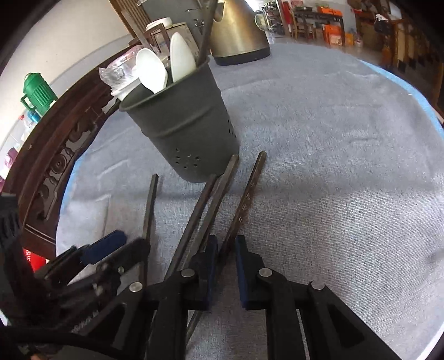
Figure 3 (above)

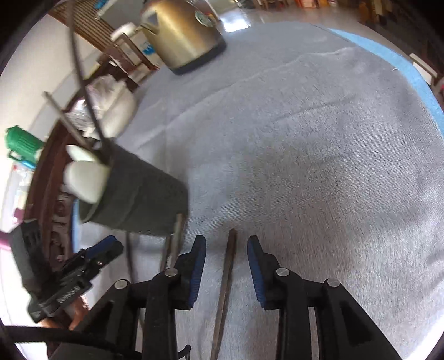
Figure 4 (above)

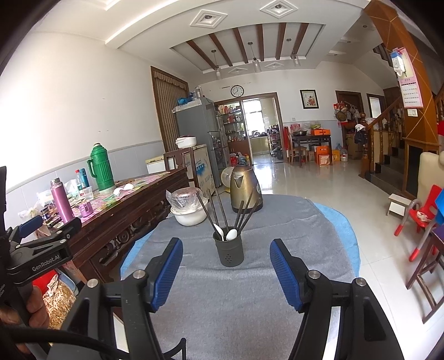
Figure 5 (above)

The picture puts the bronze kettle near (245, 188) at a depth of 0.760 meters.
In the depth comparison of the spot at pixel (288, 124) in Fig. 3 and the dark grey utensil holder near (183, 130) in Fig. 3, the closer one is the dark grey utensil holder near (183, 130) in Fig. 3.
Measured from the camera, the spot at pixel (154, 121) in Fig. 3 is 0.102 meters away.
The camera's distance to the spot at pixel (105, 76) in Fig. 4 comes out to 0.291 meters.
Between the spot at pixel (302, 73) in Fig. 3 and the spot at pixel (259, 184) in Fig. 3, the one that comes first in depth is the spot at pixel (259, 184) in Fig. 3.
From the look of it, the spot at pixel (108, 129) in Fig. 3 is 0.382 meters from the camera.
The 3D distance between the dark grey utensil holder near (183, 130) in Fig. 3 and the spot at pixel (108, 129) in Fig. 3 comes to 0.435 meters.
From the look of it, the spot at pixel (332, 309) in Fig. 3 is 0.050 meters from the camera.
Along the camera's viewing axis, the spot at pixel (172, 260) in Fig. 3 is 0.132 meters out.
